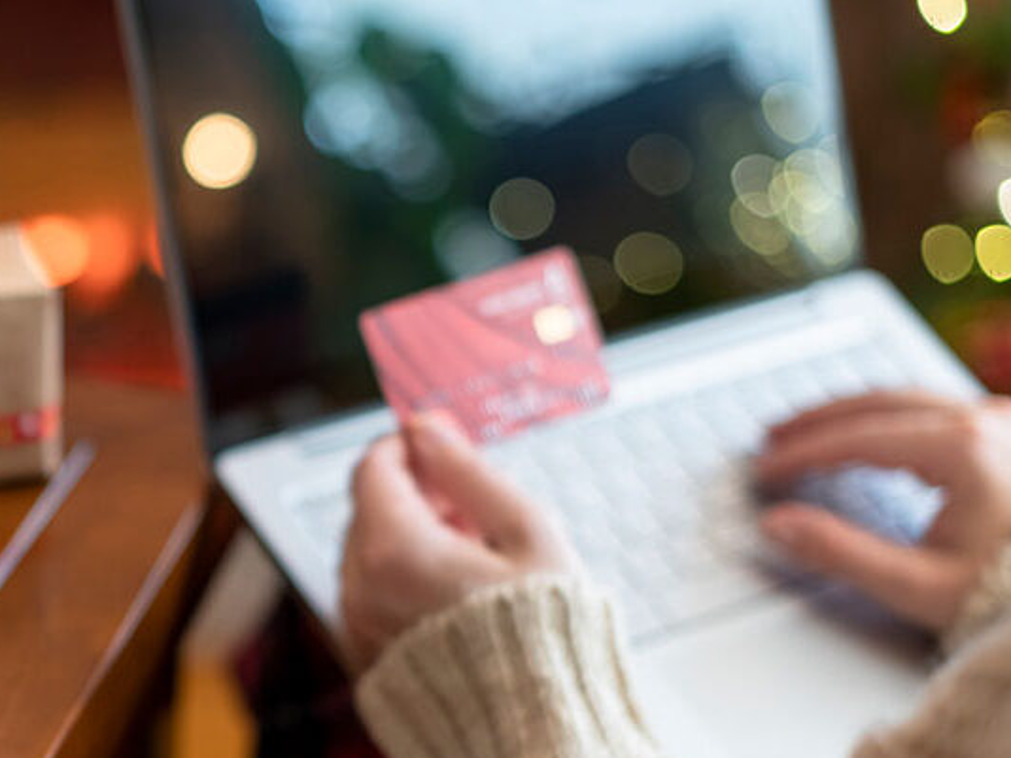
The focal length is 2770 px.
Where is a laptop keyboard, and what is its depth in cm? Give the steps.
Position in the image: (683, 488)
Opposite edges: (316, 537), (923, 482)
Span in the image = sqrt((923 - 316)^2 + (537 - 482)^2) = 609 px
Actual span: about 25.3 cm
Depth = focal length * actual span / span in the image = 2770 * 25.3 / 609 = 115.1 cm
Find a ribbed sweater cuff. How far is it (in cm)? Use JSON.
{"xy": [501, 700], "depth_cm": 98.3}
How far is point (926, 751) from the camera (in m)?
0.721
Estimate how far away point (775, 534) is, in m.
1.131
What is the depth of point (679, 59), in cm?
122.8
